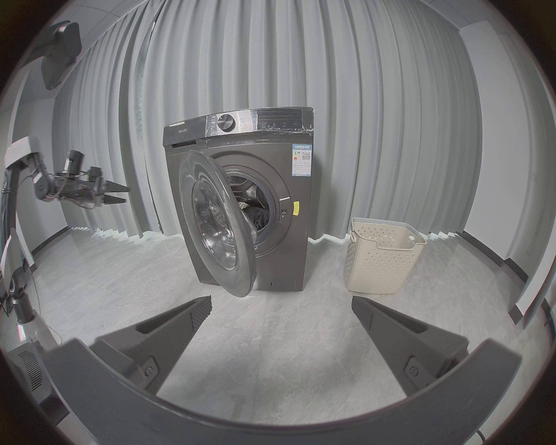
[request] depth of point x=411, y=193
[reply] About 103.7 centimetres
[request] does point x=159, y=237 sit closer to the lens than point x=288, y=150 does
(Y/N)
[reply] N
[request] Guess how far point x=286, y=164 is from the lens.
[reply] About 49.8 centimetres
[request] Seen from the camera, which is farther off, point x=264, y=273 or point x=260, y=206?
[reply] Point x=260, y=206
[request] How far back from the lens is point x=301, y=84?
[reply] About 79.1 centimetres
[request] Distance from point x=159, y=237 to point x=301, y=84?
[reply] About 183.9 centimetres
